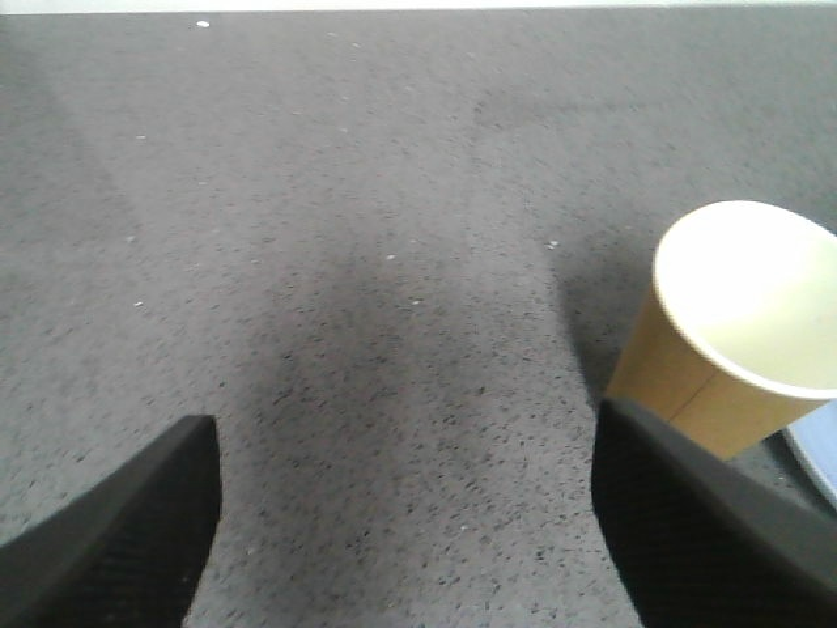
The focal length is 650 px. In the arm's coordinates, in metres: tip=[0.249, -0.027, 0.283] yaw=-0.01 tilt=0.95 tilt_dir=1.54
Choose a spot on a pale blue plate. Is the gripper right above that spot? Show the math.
Pale blue plate: pixel (812, 435)
Going straight down, the gripper lands at: (374, 597)
Error right in the image ≈ 0.219 m
Error up in the image ≈ 0.074 m
Image right, in the arm's axes = (cos(yaw), sin(yaw)) = (cos(-0.01), sin(-0.01)) = (1.000, -0.010)
Image up, in the arm's axes = (-sin(yaw), cos(yaw)) = (0.010, 1.000)
Move = error right × image right + error up × image up = 0.219 × (1.000, -0.010) + 0.074 × (0.010, 1.000) = (0.220, 0.072) m
Goal = tip + move = (0.249, -0.027) + (0.220, 0.072) = (0.469, 0.045) m
Length of the move = √(0.220² + 0.072²) = 0.231 m
Lined up (within 0.02 m)? 0.231 ≥ 0.02, so no
